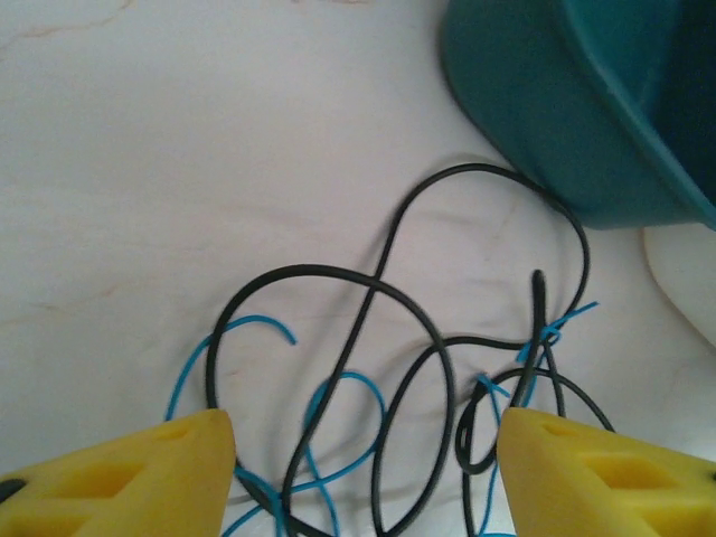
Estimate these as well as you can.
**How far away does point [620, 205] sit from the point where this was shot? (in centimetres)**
about 18.2 centimetres

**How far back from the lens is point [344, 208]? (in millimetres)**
about 158 millimetres

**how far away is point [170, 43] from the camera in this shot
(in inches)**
about 5.2 inches

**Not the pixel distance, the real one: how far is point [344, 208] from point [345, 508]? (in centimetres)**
about 10.3 centimetres

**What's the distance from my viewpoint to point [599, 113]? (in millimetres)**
about 146 millimetres

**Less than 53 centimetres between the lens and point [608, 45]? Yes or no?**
yes

